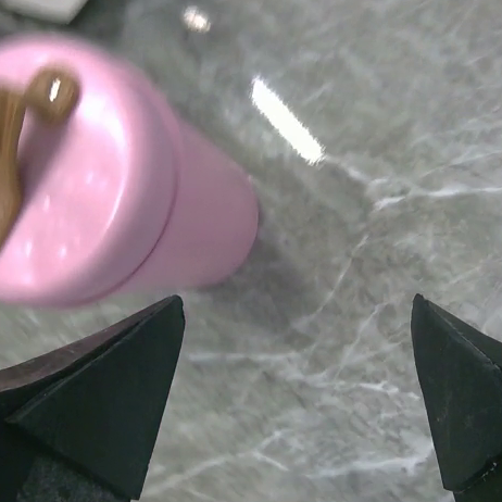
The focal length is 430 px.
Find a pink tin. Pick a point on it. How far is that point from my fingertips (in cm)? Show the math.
Where the fingertips would meet: at (293, 308), depth ≈ 14.9 cm
Pink tin: at (138, 205), depth ≈ 15.6 cm
Ahead = object depth - fingertip depth = 15.6 - 14.9 = 0.7 cm
Right of the fingertips ≈ -5.7 cm
Down from the fingertips ≈ -3.7 cm
Total distance = √(ahead² + right² + down²) = √(0.7² + (-5.7)² + (-3.7)²) = 6.8 cm
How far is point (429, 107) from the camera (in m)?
0.303
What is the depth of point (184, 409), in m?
0.318
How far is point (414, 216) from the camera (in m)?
0.302
